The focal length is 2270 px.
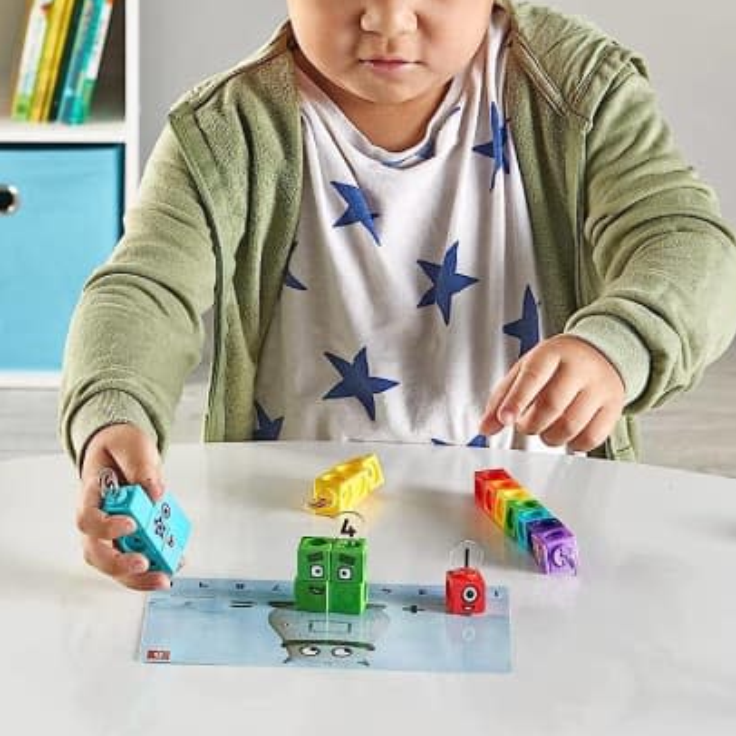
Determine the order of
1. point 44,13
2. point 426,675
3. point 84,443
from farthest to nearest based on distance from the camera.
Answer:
1. point 44,13
2. point 84,443
3. point 426,675

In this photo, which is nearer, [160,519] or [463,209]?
[160,519]

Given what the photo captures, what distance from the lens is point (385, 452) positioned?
1.28 m

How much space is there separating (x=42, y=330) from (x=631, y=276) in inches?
65.8

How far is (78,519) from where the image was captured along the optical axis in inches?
43.5

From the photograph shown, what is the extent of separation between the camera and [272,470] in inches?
49.1

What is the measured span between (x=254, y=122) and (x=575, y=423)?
376 millimetres

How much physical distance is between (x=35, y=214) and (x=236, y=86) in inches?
56.2

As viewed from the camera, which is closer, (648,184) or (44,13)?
(648,184)

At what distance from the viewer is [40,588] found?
1092mm

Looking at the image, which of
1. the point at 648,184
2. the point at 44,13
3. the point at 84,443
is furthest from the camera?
the point at 44,13

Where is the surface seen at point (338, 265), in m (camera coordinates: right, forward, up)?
(-0.02, 1.51, 0.07)

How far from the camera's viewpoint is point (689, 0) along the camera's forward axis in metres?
3.16

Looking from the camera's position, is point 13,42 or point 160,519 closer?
point 160,519

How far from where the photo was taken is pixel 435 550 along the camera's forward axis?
1.15 meters

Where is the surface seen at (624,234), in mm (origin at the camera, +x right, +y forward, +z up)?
(161, 1424, 84)

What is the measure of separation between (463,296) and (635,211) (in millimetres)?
148

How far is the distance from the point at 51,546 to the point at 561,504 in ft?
0.88

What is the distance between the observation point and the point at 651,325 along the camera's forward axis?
129cm

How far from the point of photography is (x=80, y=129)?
287 cm

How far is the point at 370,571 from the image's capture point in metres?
1.12

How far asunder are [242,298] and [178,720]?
0.58 m

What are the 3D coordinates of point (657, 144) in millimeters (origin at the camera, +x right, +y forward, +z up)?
(189, 1473, 146)
